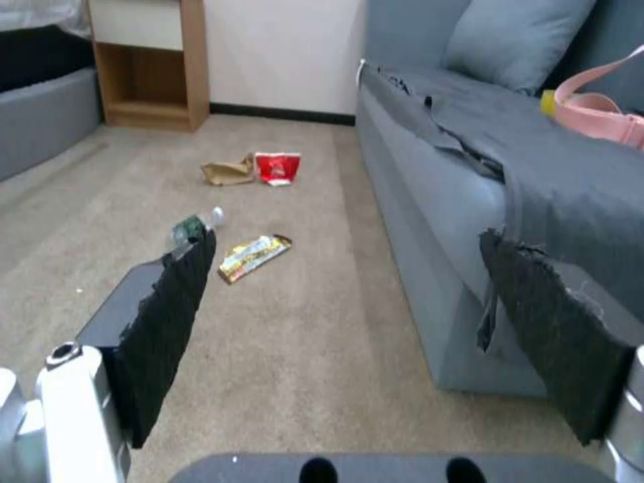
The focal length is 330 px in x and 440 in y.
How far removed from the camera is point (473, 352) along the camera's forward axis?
0.534m

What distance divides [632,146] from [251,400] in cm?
79.4

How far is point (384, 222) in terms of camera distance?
1013 mm

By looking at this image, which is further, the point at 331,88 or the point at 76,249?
the point at 331,88

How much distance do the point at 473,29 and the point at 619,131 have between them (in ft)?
2.477

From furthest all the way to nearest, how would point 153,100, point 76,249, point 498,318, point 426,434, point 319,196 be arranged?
point 153,100, point 319,196, point 76,249, point 426,434, point 498,318

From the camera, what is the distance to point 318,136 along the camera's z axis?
1.698 metres

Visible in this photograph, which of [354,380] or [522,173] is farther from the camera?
[354,380]

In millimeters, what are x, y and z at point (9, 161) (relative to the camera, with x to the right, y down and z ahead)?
(-1006, -195, 1039)

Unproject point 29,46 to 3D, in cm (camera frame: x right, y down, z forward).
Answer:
(-102.9, -51.4, 113.4)

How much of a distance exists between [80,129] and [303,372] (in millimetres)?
1348

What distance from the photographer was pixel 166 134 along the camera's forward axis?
1.508 meters

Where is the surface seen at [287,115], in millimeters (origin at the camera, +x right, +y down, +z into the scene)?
(-205, -548, 1877)

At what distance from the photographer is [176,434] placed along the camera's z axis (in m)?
0.485

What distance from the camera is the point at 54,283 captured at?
0.701m

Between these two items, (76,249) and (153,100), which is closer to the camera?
(76,249)

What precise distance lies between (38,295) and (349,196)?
0.878 meters

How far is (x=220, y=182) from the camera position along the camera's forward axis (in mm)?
1147

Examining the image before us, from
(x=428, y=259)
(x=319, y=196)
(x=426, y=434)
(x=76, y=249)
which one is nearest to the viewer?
(x=426, y=434)

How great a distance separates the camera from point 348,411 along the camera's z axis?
54.0cm

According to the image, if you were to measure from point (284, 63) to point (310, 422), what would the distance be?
1.575m

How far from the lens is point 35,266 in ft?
2.429

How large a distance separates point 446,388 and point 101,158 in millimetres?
1331
